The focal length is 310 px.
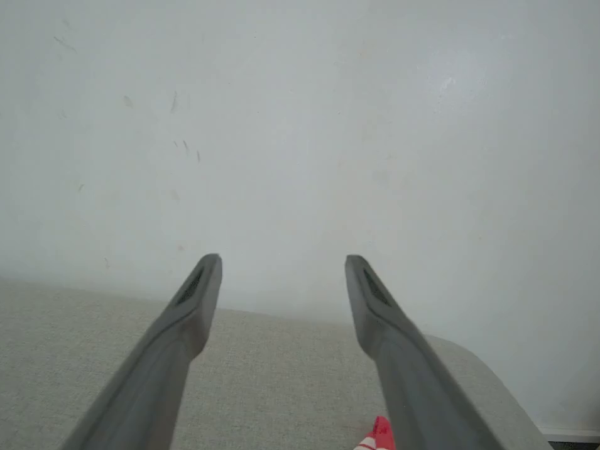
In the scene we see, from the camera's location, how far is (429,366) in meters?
0.067

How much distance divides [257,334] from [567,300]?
1.659 feet

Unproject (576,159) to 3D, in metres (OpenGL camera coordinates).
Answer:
(0.376, 0.089, -0.426)

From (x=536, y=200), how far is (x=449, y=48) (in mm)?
249

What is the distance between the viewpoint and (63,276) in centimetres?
50.0

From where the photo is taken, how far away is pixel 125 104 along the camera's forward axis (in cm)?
39.0

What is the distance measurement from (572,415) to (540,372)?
0.156 meters

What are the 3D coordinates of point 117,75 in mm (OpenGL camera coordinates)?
(-232, 190, -377)

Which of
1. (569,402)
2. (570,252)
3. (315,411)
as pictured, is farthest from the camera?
(569,402)

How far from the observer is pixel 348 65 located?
0.382m

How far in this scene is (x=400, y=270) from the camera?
500 millimetres

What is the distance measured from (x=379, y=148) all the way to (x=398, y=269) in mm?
197

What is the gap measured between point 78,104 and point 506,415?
24.92 inches

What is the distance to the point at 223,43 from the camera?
14.54 inches

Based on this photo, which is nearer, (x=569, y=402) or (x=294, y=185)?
(x=294, y=185)

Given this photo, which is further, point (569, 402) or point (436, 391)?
point (569, 402)

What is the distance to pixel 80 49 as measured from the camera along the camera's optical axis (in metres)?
0.364

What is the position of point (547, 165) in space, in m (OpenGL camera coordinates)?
(0.338, 0.081, -0.430)

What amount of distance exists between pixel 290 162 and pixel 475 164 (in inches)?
9.99

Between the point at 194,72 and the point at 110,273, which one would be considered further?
the point at 110,273

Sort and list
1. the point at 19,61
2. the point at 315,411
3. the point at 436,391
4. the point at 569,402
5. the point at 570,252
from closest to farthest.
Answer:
the point at 436,391 → the point at 315,411 → the point at 19,61 → the point at 570,252 → the point at 569,402

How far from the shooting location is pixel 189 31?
0.363 m

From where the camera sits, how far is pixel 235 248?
0.483 meters
